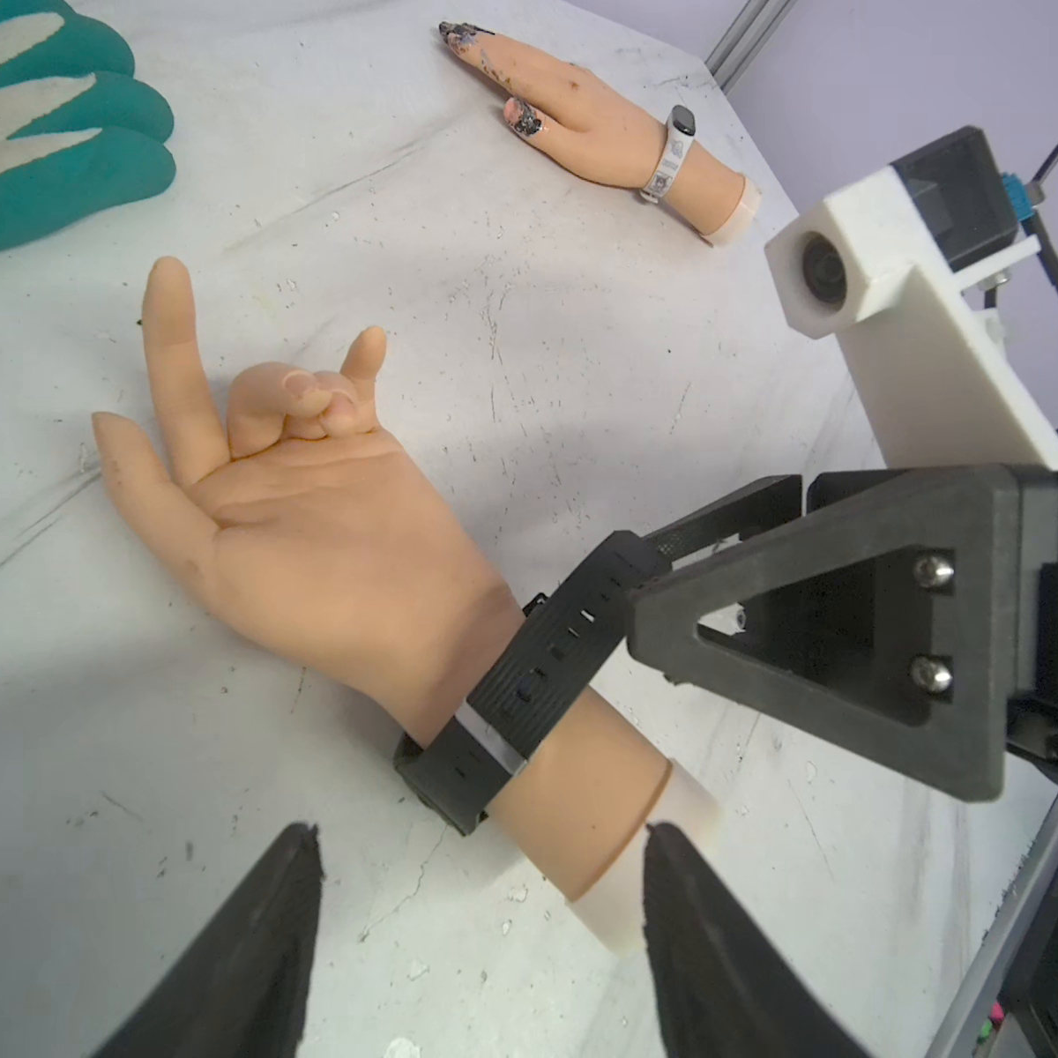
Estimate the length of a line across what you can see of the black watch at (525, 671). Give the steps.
Real size ≈ 9.5 cm
Opposite edges: (423, 802), (633, 533)
Size in the image = √((633 − 423)² + (802 − 533)²) = 341 px
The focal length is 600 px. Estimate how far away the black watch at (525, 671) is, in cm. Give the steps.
Distance = focal length × real size ÷ size in the image = 600 × 9.5 ÷ 341 = 16.7 cm
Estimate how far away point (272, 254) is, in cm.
26.6
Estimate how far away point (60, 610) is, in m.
0.17
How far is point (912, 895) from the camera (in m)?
0.29
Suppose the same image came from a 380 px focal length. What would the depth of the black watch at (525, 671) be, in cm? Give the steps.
Distance = focal length × real size ÷ size in the image = 380 × 9.5 ÷ 341 = 10.6 cm
